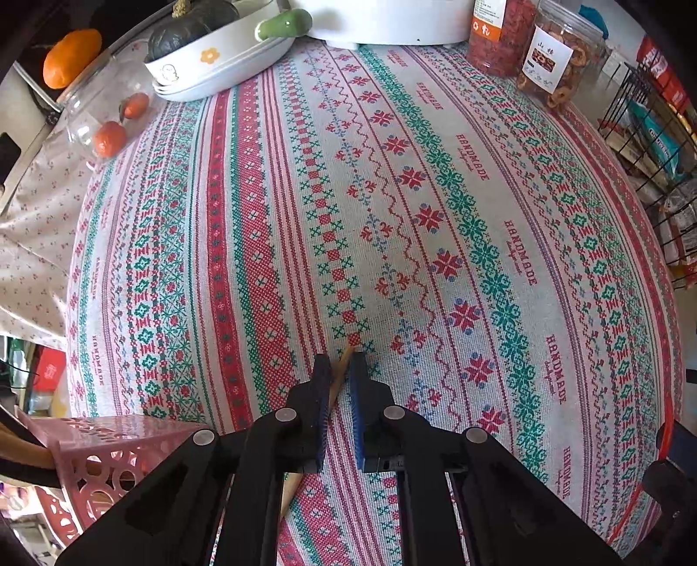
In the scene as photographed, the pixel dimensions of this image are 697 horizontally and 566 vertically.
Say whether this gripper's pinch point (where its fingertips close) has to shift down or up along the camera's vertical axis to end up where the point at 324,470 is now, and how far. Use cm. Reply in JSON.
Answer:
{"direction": "down", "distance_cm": 5.6}

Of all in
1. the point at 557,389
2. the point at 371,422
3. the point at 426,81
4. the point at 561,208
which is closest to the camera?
the point at 371,422

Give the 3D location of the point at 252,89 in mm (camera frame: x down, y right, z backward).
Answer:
(-197, -85, -192)

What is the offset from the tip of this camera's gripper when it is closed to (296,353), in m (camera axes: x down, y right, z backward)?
(-0.005, -0.022, -0.002)

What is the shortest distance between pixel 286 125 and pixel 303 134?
20mm

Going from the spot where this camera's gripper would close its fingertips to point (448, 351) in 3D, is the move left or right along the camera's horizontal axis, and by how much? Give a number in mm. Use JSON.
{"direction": "right", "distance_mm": 53}

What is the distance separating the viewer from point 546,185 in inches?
5.33

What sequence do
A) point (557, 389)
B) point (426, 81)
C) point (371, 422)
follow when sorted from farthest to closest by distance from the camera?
point (426, 81), point (557, 389), point (371, 422)

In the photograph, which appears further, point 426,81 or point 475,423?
point 426,81

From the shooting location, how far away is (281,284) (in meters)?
0.142

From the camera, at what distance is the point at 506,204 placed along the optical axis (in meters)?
0.137

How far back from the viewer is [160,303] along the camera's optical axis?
0.488 feet

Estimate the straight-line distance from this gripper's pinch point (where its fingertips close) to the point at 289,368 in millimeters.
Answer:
26

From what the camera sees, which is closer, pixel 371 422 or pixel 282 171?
pixel 371 422

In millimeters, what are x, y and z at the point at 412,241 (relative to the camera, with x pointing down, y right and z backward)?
(-28, 39, -139)

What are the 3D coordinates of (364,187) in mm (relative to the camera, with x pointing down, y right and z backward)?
(-64, 14, -150)

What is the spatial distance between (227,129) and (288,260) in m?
0.142

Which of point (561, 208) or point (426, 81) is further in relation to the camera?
point (426, 81)

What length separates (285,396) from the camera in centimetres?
12.8

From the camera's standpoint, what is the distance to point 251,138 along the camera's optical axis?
0.173 m

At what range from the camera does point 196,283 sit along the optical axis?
149 millimetres

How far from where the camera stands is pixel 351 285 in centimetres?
13.7

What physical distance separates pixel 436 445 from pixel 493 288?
96 mm

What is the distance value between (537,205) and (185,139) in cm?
28.8

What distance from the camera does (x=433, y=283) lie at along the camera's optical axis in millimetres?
132

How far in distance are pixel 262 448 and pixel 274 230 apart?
0.392 ft

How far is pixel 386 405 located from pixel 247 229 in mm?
126
